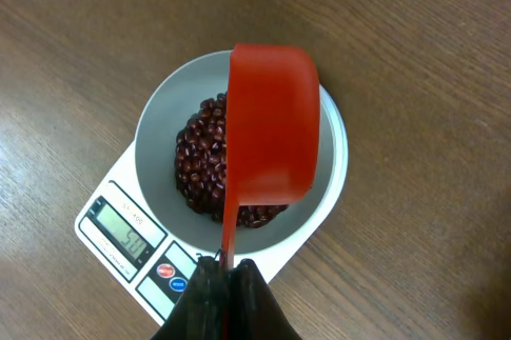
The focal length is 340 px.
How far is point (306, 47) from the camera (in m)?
0.283
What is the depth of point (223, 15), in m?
0.301
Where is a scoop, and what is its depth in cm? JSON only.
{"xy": [274, 87], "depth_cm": 8.6}
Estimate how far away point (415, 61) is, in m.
0.263
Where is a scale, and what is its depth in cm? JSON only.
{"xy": [148, 257], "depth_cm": 27.2}
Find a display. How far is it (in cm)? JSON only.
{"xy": [107, 218], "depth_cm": 28.3}
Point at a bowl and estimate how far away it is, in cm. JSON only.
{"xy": [199, 80], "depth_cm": 22.4}
